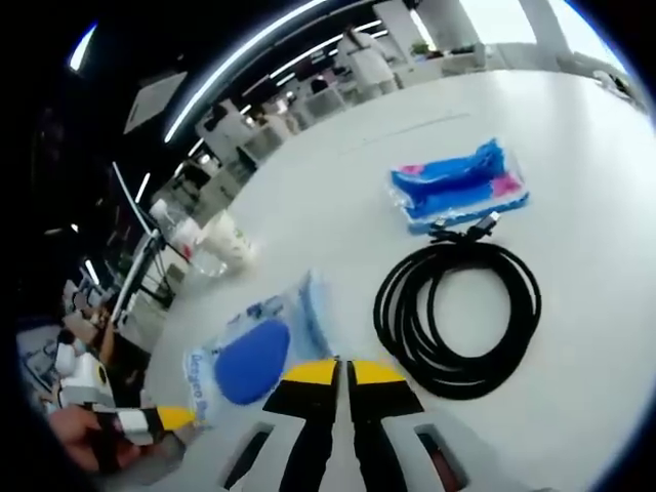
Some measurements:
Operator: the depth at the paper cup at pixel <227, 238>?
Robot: about 0.282 m
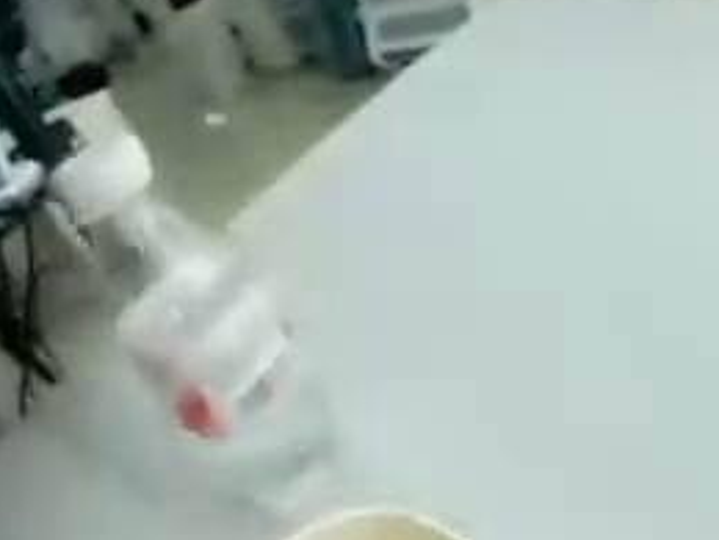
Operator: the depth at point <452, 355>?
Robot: about 0.302 m
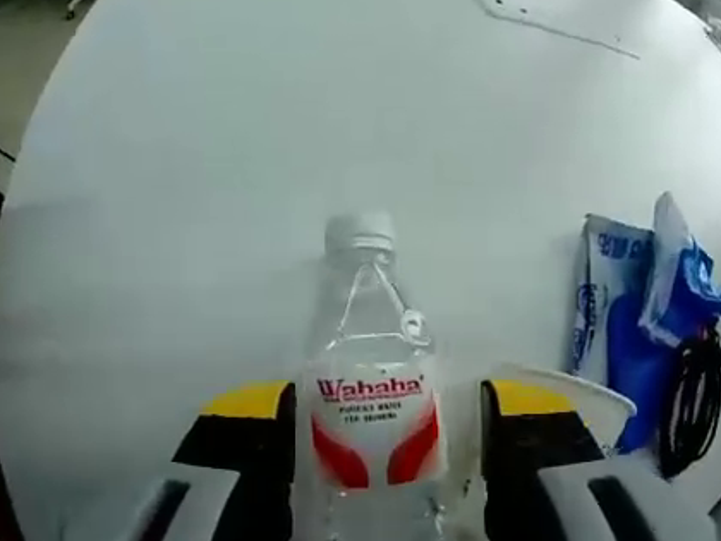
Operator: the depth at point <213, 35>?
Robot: about 0.239 m
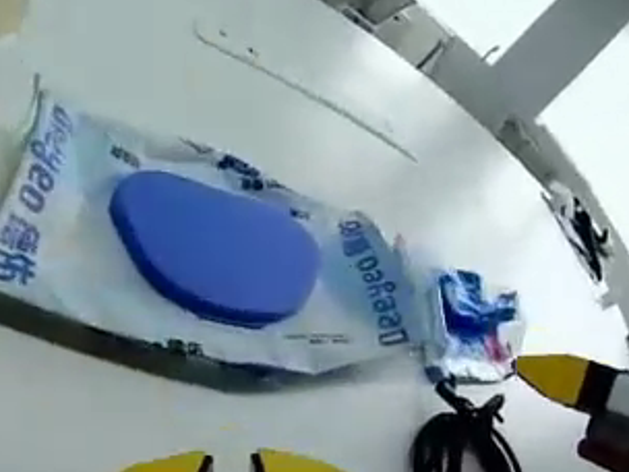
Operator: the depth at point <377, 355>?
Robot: about 0.209 m
